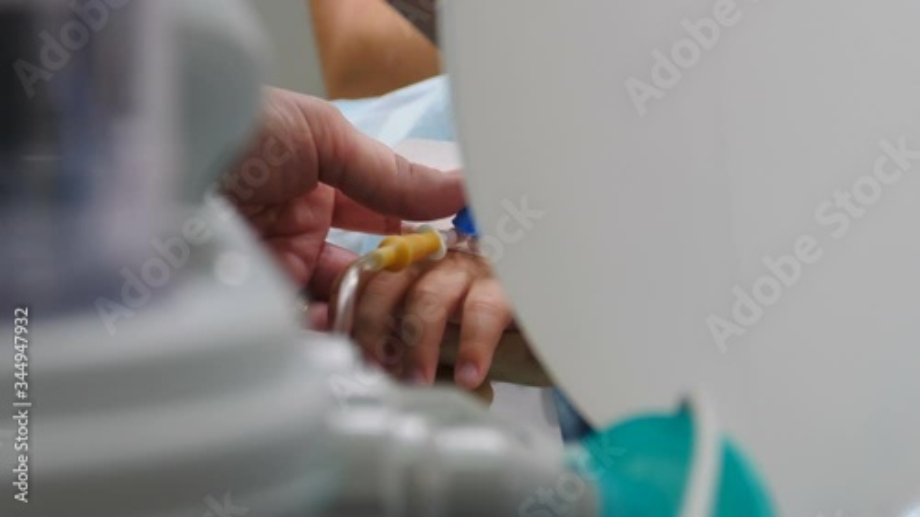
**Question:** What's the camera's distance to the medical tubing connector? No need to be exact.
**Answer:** It's 56 cm away.

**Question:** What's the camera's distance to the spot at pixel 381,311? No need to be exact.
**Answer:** It's 56 cm away.

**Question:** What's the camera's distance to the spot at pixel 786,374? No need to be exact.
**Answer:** It's 46 cm away.

